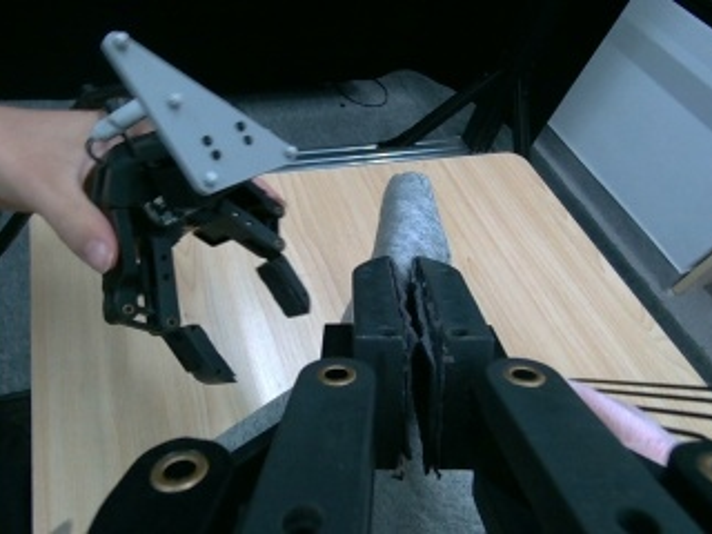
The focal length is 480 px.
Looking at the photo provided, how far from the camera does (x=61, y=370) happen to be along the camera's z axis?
369 mm

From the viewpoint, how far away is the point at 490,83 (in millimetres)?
1493

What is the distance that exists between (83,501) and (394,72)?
6.021ft

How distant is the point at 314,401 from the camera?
0.066 m

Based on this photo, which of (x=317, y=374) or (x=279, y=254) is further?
(x=279, y=254)

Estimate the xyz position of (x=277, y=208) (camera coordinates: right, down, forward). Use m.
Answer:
(-0.047, -0.035, 0.291)

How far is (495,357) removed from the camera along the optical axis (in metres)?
0.078

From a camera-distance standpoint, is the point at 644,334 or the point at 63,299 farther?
the point at 644,334

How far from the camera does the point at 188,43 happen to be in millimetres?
1380

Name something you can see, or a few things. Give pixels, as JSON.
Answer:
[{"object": "grey cloth", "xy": [408, 228]}]

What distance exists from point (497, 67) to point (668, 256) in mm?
777

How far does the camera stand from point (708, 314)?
141.8cm

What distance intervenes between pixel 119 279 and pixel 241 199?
3.13 inches

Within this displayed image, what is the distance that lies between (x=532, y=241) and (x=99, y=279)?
0.461 metres

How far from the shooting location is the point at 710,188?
1289 millimetres

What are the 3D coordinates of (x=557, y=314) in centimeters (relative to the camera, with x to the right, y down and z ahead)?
(21.4, 5.1, 50.9)

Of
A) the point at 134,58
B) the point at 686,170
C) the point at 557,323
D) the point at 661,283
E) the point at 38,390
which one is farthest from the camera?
the point at 661,283

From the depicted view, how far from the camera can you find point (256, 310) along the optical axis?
0.437 m
